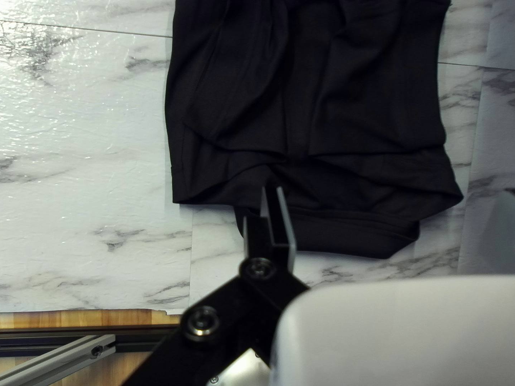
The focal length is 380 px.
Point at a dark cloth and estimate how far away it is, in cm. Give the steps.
Pixel: (303, 110)
Edge pixels: (167, 129), (444, 129)
Size in pixels = 444 - 167 = 277 px
Real size ≈ 27.8 cm
Depth = focal length · real size / size in pixels = 380 · 27.8 / 277 = 38.1 cm
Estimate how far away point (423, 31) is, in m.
0.376
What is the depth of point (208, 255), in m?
0.392
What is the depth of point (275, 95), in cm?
36.9
